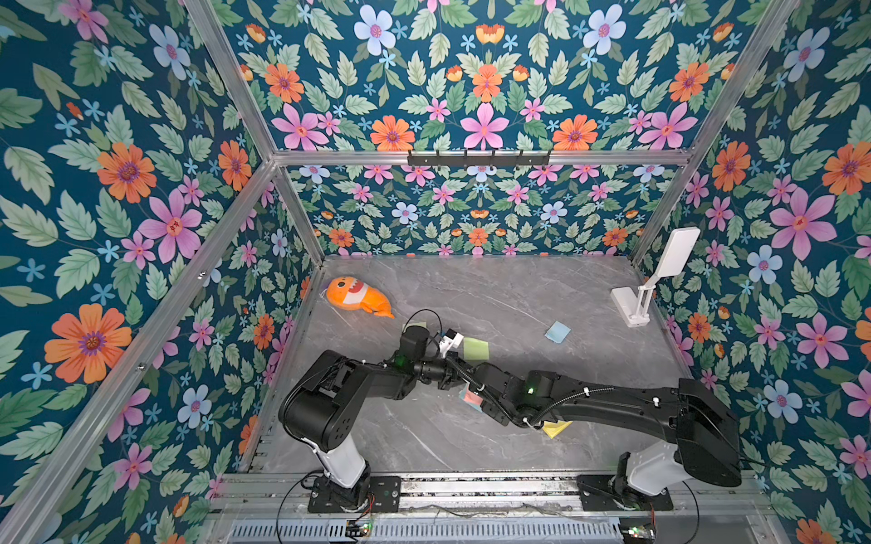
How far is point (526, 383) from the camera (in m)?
0.591
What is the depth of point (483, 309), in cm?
108.9
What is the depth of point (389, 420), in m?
0.866
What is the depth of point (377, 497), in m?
0.745
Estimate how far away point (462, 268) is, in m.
1.205
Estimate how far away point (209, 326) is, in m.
0.753
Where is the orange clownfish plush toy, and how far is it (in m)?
(350, 293), 1.017 m
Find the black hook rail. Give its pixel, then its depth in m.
(438, 160), 0.940 m
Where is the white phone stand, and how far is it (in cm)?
(638, 314), 102.8 cm
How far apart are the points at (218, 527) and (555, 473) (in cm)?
75.5
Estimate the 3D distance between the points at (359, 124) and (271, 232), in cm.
41.2
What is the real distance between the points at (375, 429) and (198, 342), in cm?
44.8
